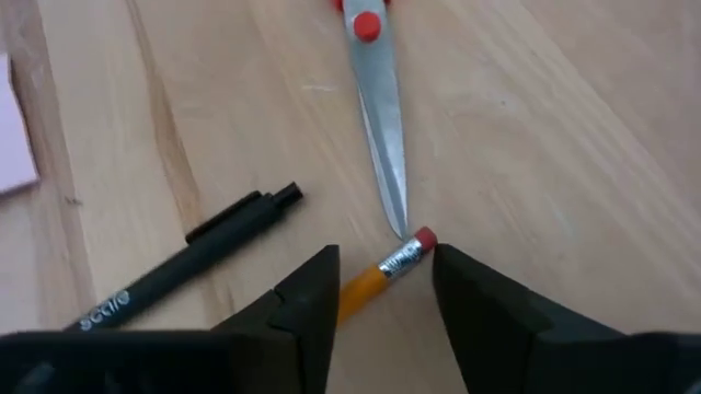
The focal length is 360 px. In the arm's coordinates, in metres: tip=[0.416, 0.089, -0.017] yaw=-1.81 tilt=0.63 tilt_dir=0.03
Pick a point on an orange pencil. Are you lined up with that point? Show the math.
Orange pencil: pixel (370, 281)
Spot straight below the gripper: (386, 258)
Gap right in the image ≈ -0.003 m
Gap up in the image ≈ -0.007 m
Image right, in the arm's axes = (cos(yaw), sin(yaw)) = (cos(-1.81), sin(-1.81)) = (-0.237, -0.972)
Image up, in the arm's axes = (-sin(yaw), cos(yaw)) = (0.972, -0.237)
Move = gap right × image right + gap up × image up = -0.003 × (-0.237, -0.972) + (-0.007) × (0.972, -0.237) = (-0.006, 0.005) m
Goal = tip + move = (0.416, 0.089) + (-0.006, 0.005) = (0.410, 0.094) m
Length of the move = √((-0.006)² + 0.005²) = 0.008 m
Lined up (within 0.02 m)? 0.008 < 0.02, so yes
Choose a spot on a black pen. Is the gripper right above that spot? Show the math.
Black pen: pixel (175, 278)
Spot straight below the gripper: (386, 258)
Gap right in the image ≈ -0.061 m
Gap up in the image ≈ -0.007 m
Image right, in the arm's axes = (cos(yaw), sin(yaw)) = (cos(-1.81), sin(-1.81)) = (-0.237, -0.972)
Image up, in the arm's axes = (-sin(yaw), cos(yaw)) = (0.972, -0.237)
Move = gap right × image right + gap up × image up = -0.061 × (-0.237, -0.972) + (-0.007) × (0.972, -0.237) = (0.008, 0.061) m
Goal = tip + move = (0.416, 0.089) + (0.008, 0.061) = (0.424, 0.150) m
Length of the move = √(0.008² + 0.061²) = 0.062 m
Lined up (within 0.02 m)? 0.062 ≥ 0.02, so no
